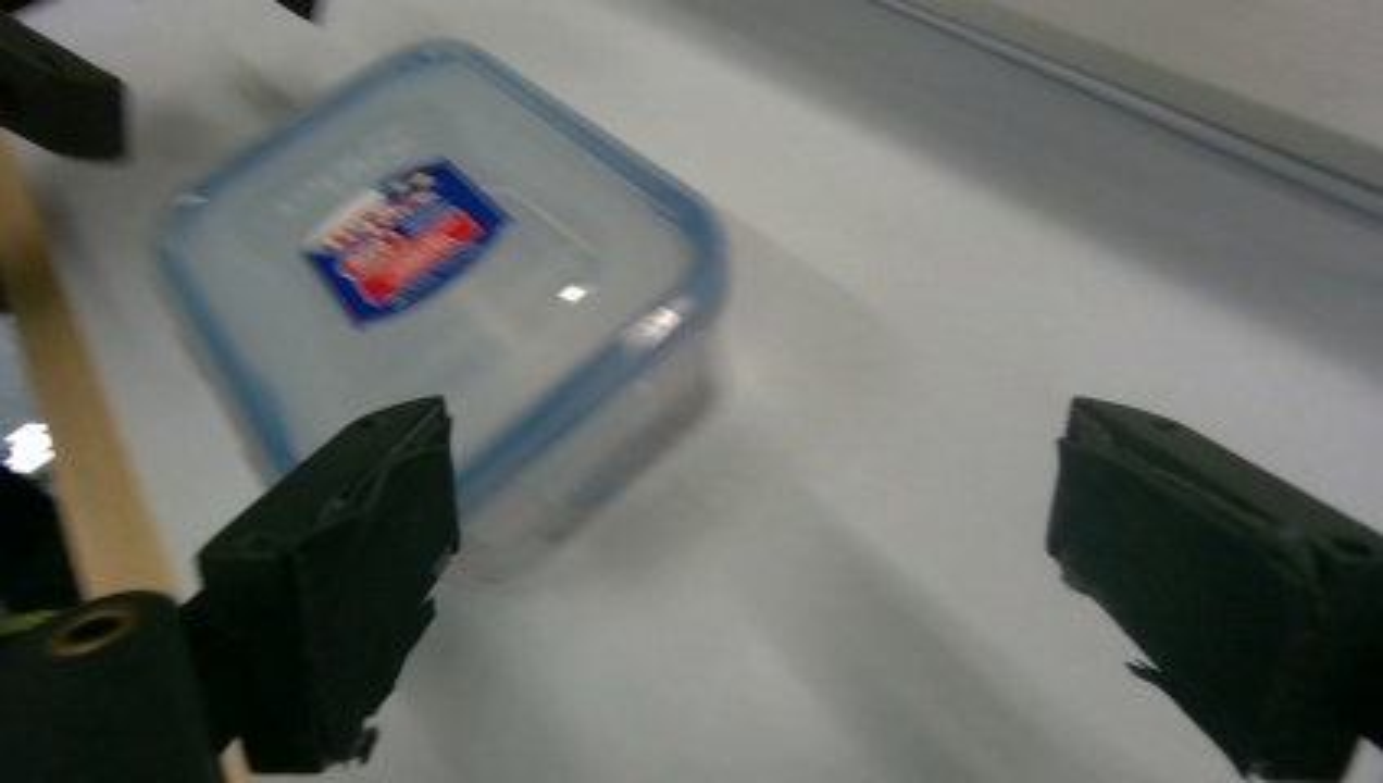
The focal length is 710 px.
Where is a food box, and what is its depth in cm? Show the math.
Position in the image: (441, 278)
Endpoints: (255, 446), (655, 171)
Size in pixels = sqrt((655 - 255)^2 + (446 - 171)^2) = 485 px
Actual size ≈ 9.5 cm
Distance from the camera = focal length * actual size / size in pixels = 710 * 9.5 / 485 = 13.9 cm
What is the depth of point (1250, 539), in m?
0.063
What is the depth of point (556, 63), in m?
0.255
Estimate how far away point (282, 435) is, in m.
0.133
